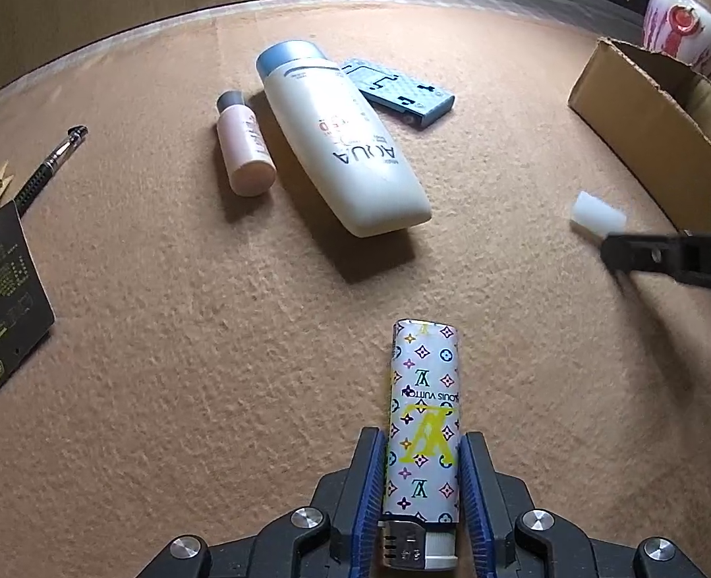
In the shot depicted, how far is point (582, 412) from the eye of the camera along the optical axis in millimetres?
137

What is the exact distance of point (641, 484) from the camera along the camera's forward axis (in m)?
0.121

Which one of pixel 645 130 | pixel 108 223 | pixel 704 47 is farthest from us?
pixel 704 47

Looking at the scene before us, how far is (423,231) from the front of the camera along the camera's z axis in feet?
0.577

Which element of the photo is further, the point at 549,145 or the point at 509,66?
the point at 509,66

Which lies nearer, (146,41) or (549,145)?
(549,145)

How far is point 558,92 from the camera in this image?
0.885 ft

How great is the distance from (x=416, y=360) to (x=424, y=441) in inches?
1.16

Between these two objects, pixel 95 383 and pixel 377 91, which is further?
pixel 377 91

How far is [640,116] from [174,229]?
10.92 inches

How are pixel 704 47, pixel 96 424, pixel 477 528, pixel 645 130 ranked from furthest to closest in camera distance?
pixel 704 47 → pixel 645 130 → pixel 96 424 → pixel 477 528

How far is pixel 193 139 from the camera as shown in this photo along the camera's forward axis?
199 millimetres

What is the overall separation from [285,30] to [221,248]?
220 mm

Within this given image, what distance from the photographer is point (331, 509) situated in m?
0.076

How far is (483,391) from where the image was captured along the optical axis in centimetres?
14.0

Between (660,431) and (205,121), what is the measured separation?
0.915 ft

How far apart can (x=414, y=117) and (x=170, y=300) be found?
6.27 inches

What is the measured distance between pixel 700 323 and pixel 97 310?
0.982 feet

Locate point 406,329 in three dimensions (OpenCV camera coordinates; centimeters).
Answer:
(1.8, 1.4, 14.2)

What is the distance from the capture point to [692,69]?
24.6 centimetres

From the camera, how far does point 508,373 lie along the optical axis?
0.474 feet

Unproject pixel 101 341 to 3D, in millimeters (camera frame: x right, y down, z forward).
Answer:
(-102, 17, 139)

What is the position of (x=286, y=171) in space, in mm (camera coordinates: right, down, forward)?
(-34, -56, 189)
